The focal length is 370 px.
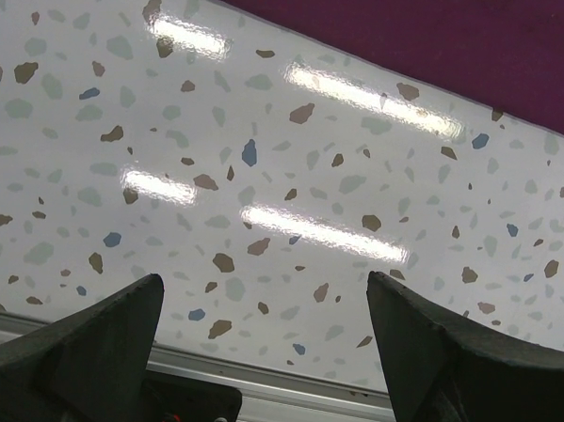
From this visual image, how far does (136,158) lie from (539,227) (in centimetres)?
36.9

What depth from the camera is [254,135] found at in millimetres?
300

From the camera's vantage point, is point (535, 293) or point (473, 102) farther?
point (535, 293)

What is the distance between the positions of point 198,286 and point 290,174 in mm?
130

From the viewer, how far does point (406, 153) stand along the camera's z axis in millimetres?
314

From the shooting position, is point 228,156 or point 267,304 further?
point 267,304

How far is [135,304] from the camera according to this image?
0.12 m

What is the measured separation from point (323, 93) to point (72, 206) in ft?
0.74

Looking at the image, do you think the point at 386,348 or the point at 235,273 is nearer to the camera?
the point at 386,348

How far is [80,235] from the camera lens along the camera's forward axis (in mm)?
309

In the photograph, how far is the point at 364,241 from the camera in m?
0.33

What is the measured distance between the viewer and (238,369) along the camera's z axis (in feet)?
1.16

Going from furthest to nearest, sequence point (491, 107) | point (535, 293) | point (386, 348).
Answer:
1. point (535, 293)
2. point (491, 107)
3. point (386, 348)

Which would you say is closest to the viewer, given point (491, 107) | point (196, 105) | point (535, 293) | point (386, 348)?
point (386, 348)

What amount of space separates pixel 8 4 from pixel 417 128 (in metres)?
0.32

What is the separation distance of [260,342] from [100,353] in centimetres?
27.1

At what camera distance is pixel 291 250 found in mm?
328

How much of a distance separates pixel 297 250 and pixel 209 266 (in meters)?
0.08

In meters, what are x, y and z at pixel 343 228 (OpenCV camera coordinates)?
(0.054, 0.016, 0.327)

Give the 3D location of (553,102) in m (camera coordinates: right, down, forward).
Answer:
(0.231, -0.092, 0.308)

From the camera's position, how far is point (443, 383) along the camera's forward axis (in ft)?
0.27

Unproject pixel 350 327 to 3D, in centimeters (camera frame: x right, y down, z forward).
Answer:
(6.7, 11.3, 35.3)

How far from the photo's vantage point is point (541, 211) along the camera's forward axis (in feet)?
1.11
